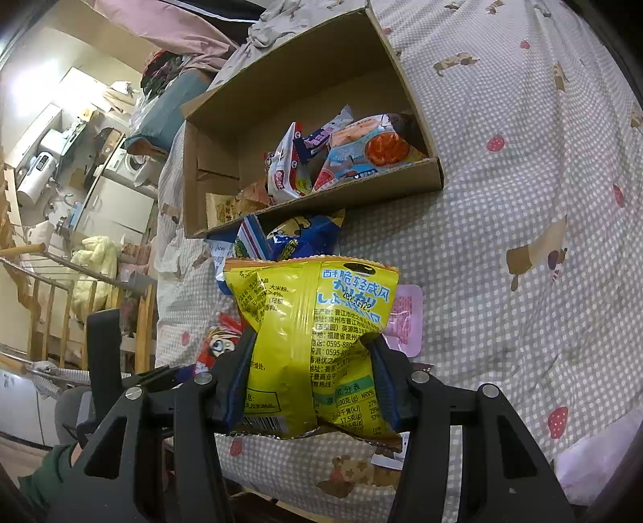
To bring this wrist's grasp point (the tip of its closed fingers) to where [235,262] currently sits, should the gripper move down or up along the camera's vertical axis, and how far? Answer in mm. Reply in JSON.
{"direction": "up", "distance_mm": 39}

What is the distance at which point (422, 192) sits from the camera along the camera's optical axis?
19.8 cm

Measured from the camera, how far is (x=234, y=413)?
0.220 feet

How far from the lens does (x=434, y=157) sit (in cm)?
13.1

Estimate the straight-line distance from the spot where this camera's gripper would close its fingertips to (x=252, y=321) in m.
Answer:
0.042

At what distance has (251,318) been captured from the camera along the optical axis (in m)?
0.100

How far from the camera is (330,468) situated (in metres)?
0.155

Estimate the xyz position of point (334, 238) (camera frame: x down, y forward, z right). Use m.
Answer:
(-0.026, 0.226, 0.021)

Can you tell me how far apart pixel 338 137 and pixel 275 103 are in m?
0.168

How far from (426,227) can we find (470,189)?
0.056m

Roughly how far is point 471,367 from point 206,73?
110.2cm

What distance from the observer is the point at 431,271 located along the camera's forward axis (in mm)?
179

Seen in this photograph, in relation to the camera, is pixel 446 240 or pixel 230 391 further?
pixel 446 240

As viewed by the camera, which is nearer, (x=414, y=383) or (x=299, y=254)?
(x=414, y=383)

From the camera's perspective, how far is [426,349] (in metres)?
0.165

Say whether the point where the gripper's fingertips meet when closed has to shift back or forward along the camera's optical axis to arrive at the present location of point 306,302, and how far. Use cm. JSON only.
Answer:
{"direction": "back", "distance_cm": 3.7}

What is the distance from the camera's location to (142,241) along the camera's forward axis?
2.118m

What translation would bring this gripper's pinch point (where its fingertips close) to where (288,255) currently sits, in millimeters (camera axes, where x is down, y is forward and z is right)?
(-46, 59, -18)

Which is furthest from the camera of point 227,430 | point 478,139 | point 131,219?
point 131,219

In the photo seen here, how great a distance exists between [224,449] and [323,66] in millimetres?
458

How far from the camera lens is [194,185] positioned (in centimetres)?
28.7

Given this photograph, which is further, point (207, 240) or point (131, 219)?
point (131, 219)

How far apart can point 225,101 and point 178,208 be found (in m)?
0.327

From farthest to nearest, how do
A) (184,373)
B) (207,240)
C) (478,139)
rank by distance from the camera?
(207,240) → (184,373) → (478,139)

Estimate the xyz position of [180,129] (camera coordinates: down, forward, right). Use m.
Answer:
(-0.370, 0.522, -0.351)

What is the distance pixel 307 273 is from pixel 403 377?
0.177 ft

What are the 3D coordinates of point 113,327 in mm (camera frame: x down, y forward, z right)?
(43, 132, -142)
